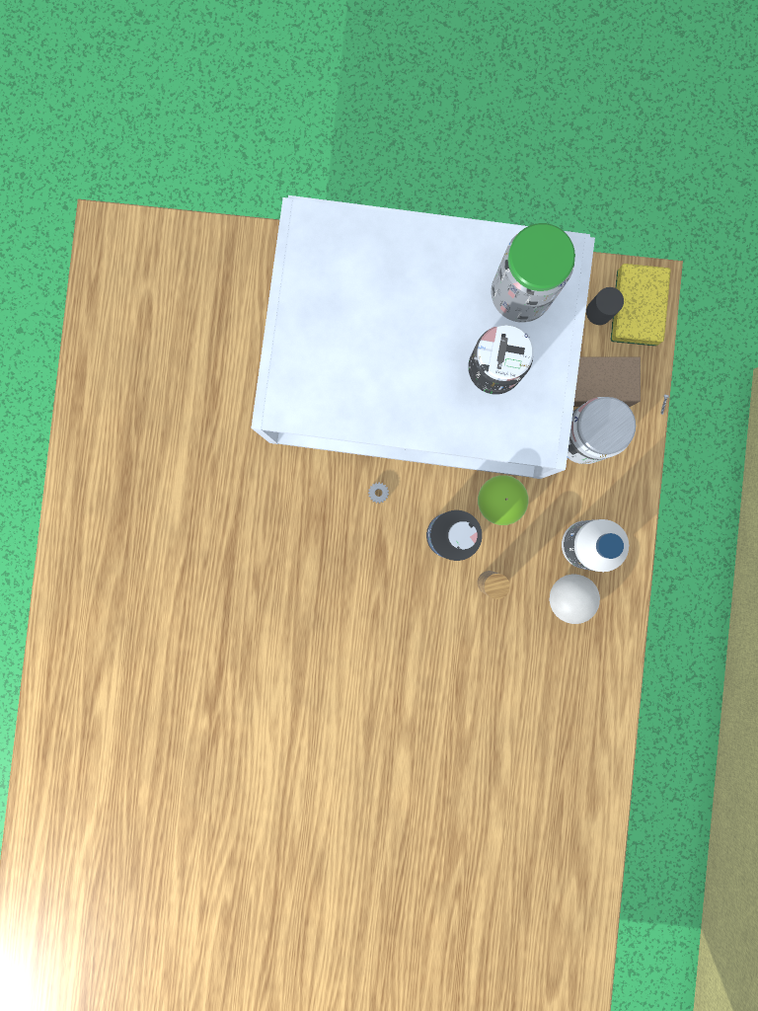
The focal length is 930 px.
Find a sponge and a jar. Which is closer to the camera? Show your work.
Sponge: at (642, 304), depth ≈ 121.2 cm
Jar: at (533, 272), depth ≈ 92.5 cm
Compare the depths: 92.5 < 121.2
Answer: jar
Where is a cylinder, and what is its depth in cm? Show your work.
Location: (605, 305)
Edge pixels: (589, 320), (619, 291)
Size in pixels = sqrt((619 - 589)^2 + (320 - 291)^2) = 42 px
Actual size ≈ 5.5 cm
Depth = focal length * actual size / size in pixels = 930 * 5.5 / 42 = 121.8 cm
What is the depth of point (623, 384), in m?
1.189
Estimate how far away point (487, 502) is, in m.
1.183
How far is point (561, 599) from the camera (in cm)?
117.5
